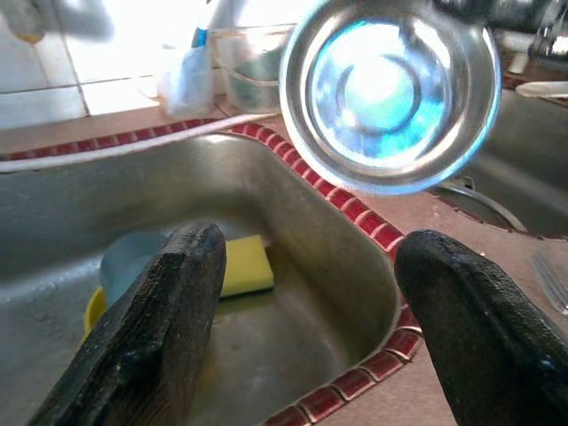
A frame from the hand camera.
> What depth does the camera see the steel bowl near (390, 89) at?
~26.8 centimetres
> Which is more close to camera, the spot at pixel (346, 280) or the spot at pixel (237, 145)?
the spot at pixel (346, 280)
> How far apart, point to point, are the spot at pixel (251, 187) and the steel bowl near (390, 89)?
~22.4 centimetres
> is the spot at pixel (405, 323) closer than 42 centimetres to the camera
yes
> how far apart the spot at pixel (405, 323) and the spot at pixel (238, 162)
~28.4 centimetres
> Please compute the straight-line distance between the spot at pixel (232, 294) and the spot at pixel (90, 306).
~14.3 centimetres
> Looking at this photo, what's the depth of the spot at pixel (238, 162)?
~43.2 centimetres
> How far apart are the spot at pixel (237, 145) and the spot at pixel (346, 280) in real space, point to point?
~20.5 centimetres
